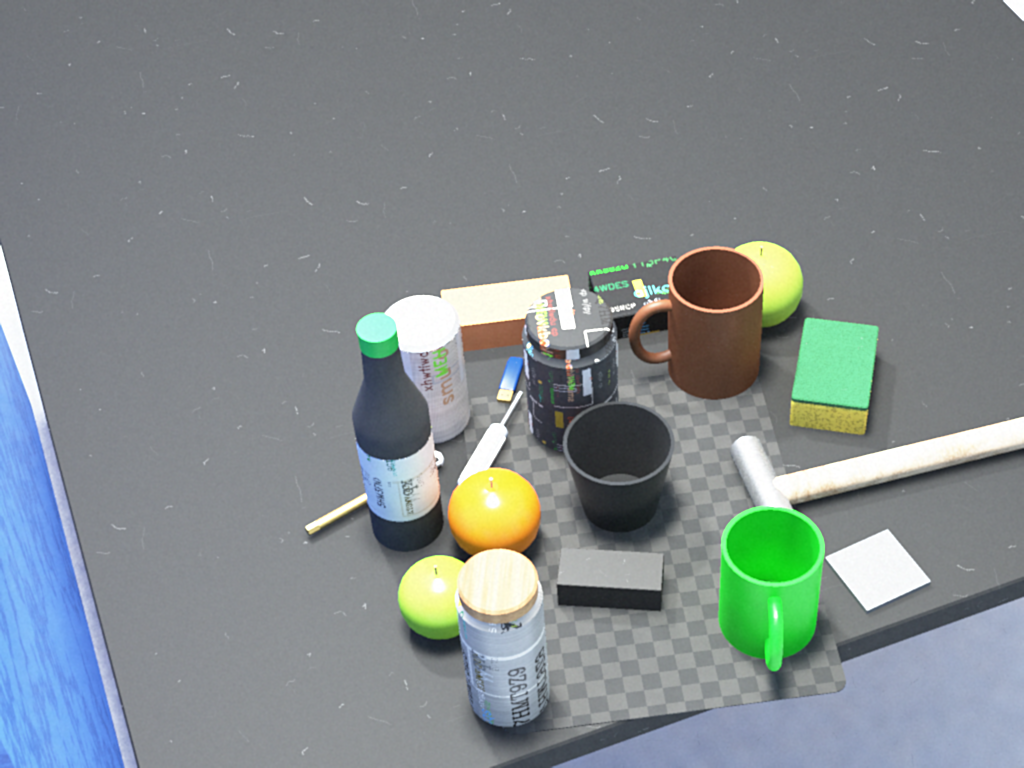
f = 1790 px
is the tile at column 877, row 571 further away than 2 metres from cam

no

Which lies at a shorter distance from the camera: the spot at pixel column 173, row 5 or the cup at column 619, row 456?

I'd say the cup at column 619, row 456.

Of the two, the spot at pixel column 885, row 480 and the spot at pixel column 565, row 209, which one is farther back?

My answer is the spot at pixel column 565, row 209.

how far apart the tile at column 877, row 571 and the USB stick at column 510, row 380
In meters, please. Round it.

They're about 0.4 metres apart.

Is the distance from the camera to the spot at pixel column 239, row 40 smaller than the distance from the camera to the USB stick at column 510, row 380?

no

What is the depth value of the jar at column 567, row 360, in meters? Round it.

The jar at column 567, row 360 sits about 1.4 metres away.

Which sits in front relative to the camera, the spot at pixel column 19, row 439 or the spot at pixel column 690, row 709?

That's the spot at pixel column 690, row 709.

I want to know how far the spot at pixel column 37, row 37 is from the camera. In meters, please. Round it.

I'd say 2.0 metres.

